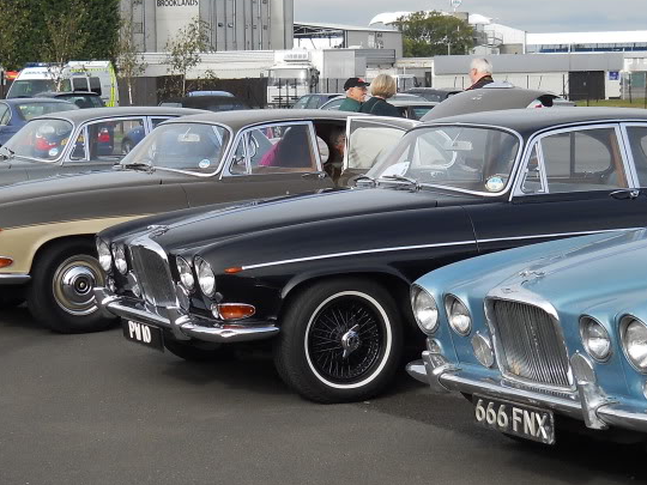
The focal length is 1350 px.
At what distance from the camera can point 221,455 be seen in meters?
6.59

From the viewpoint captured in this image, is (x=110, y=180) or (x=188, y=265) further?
(x=110, y=180)

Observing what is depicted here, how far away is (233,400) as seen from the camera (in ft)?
25.8

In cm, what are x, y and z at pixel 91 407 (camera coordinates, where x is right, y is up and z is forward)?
(-133, -94, 772)

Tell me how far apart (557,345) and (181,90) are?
47.3 metres

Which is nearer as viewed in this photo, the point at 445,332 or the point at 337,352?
the point at 445,332

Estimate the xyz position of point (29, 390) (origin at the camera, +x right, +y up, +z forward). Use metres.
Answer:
(-1.79, -0.90, 8.20)

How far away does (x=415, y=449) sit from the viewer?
6.60 metres

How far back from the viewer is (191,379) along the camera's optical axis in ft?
27.9

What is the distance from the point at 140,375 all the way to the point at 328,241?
1.82 m

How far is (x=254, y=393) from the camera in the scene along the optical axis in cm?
804

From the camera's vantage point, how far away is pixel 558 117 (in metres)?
8.26

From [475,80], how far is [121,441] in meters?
7.68

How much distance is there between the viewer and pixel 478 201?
8.02 metres

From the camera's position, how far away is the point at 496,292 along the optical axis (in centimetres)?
589

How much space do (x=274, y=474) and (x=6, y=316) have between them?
542cm

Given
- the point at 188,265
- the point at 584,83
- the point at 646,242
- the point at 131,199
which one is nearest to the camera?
the point at 646,242

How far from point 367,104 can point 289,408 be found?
525 cm

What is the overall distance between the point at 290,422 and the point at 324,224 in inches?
45.8

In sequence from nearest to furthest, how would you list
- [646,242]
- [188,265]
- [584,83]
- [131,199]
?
1. [646,242]
2. [188,265]
3. [131,199]
4. [584,83]

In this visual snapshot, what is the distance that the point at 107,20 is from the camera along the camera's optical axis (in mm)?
73476

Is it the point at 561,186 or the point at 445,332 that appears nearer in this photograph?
the point at 445,332

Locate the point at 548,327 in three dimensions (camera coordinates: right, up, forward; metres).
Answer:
(0.94, -0.36, 5.64)
